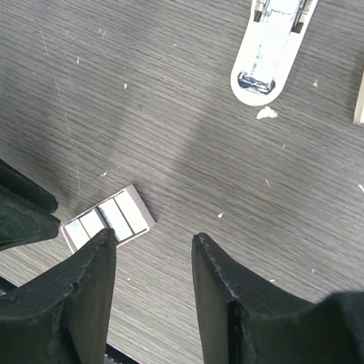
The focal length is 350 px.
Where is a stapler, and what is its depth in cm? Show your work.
Pixel: (270, 48)
Edge pixels: (243, 37), (296, 57)
Size in the image = √((296 − 243)² + (57 − 37)²) = 57 px
Physical size ≈ 2.8 cm
Depth = focal length × physical size ÷ size in the image = 350 × 2.8 ÷ 57 = 17.2 cm
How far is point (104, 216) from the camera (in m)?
0.222
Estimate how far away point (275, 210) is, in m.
0.196
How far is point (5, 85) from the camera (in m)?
0.231
